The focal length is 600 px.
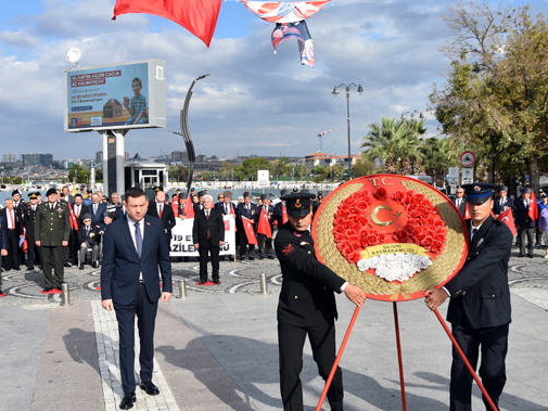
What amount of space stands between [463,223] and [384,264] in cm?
69

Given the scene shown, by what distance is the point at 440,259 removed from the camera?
4.61m

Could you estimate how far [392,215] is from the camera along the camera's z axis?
4.82 m

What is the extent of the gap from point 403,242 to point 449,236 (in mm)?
354

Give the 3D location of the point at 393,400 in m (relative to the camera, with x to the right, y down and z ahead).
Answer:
(1.10, 1.80, 5.52)

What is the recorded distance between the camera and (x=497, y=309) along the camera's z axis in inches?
179

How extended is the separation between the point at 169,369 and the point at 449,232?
3.62 metres

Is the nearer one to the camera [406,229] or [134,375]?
[406,229]

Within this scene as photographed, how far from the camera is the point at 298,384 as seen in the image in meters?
4.65

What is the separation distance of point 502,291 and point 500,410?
125 centimetres

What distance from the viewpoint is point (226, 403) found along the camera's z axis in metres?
5.54

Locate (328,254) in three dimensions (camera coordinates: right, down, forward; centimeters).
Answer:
(42, 38, 472)

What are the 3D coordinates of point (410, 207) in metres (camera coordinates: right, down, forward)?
(1.08, 0.02, 4.77)

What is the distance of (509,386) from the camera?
5.83 m

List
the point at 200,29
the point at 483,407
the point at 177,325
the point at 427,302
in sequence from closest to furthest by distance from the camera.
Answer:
the point at 427,302 → the point at 483,407 → the point at 177,325 → the point at 200,29

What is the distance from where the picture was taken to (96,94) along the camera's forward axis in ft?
140

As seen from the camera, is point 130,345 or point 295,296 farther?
point 130,345

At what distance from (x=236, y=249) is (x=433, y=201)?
13.1 meters

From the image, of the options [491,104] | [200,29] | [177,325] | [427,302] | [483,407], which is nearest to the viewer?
[427,302]

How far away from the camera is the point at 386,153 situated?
37.7 metres

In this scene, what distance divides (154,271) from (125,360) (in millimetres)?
892

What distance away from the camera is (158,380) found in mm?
6326

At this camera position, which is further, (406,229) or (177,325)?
(177,325)
